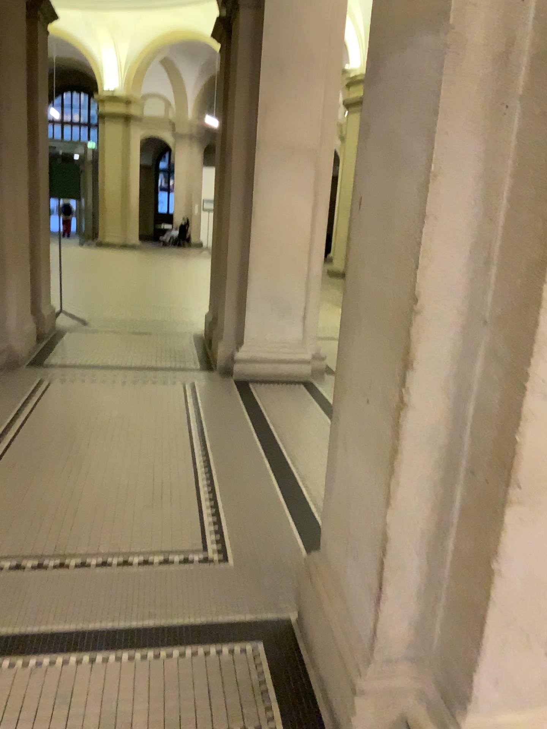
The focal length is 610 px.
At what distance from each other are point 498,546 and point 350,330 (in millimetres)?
719

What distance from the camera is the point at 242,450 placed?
3734 millimetres

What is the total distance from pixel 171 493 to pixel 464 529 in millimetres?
1920

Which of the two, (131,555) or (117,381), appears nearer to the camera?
(131,555)

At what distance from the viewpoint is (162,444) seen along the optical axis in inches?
146

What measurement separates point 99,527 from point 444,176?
212 centimetres

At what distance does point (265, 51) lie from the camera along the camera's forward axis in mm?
4809

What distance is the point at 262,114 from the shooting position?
4.90 m

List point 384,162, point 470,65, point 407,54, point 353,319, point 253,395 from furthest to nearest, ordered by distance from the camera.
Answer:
1. point 253,395
2. point 353,319
3. point 384,162
4. point 407,54
5. point 470,65

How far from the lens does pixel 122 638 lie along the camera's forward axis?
202 cm

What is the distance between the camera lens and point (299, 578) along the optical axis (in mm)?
2275

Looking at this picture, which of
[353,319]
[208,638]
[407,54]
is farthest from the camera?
[208,638]

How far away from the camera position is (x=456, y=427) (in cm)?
147

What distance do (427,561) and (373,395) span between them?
44cm

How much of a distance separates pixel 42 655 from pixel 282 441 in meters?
2.22

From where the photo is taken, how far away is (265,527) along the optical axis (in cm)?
281

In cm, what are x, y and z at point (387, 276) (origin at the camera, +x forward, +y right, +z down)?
(152, 29, -20)

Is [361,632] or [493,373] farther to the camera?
[361,632]

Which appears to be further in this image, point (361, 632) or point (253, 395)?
point (253, 395)

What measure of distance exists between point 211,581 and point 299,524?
0.64m

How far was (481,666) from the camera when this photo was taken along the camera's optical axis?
141 cm

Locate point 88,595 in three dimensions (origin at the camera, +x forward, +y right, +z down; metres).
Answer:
(2.21, -0.67, 0.87)

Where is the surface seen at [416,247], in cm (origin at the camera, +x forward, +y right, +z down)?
(135, 32, -24)
